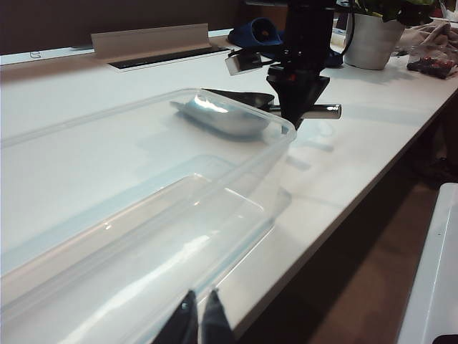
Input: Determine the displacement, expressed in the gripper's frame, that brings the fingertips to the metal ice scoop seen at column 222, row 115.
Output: Left 0.006m, down 0.034m, forward 0.265m
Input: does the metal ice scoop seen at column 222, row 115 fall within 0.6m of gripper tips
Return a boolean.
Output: True
